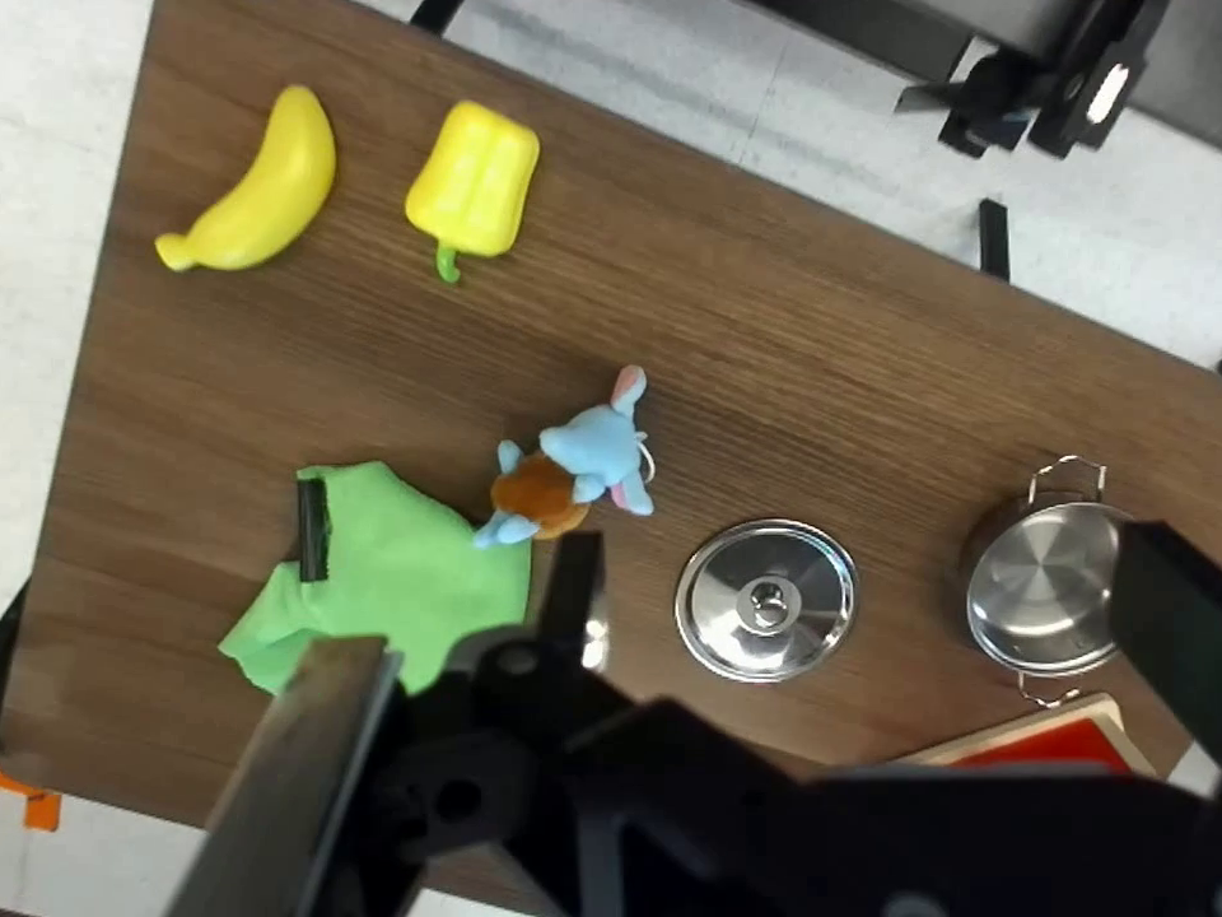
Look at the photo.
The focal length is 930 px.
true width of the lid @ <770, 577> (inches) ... 3.8
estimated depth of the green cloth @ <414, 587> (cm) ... 45.6
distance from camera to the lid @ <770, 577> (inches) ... 19.4
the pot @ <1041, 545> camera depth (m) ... 0.486
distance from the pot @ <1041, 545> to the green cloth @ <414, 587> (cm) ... 31.9
